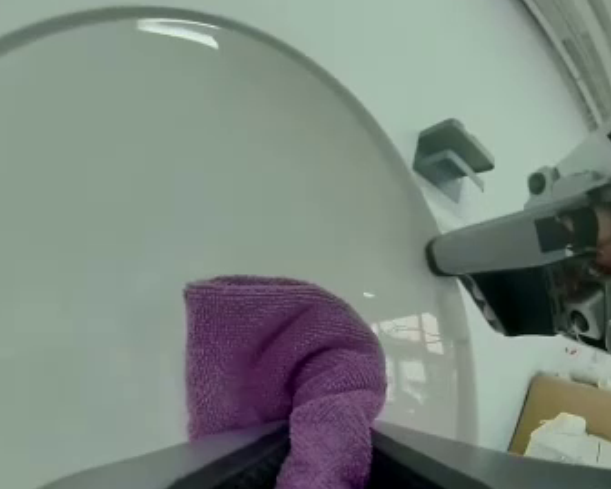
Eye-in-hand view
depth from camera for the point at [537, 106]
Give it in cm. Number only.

93.6

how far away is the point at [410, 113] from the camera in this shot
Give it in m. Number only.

0.561

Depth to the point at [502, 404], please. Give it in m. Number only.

0.690

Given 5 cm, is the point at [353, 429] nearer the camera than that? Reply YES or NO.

NO

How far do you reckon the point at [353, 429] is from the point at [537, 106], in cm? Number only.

147.3

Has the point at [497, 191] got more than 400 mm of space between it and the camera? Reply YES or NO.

YES

